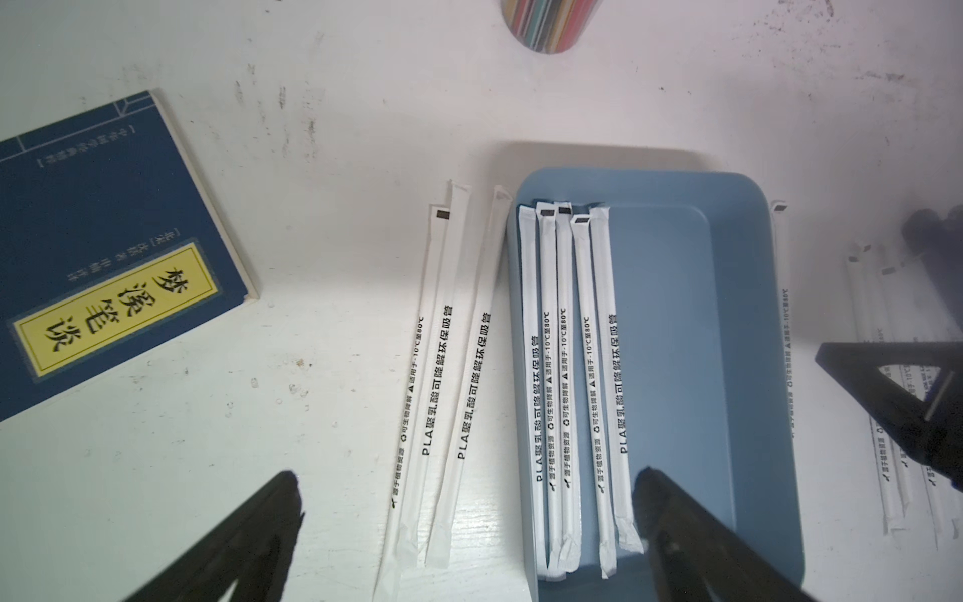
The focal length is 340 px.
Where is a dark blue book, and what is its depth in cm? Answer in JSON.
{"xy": [122, 268], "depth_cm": 18.5}
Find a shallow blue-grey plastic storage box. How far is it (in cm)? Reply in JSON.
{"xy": [700, 337], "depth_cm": 26.1}
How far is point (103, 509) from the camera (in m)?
0.184
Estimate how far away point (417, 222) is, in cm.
22.8
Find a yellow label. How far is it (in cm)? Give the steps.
Location: (85, 322)
Endpoints: (103, 282), (128, 335)
Size in pixels = √((128 - 103)² + (335 - 282)²) = 59 px
True size ≈ 3.0 cm
Distance = focal length · true size / size in pixels = 340 · 3.0 / 59 = 17.3 cm
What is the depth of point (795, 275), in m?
0.285
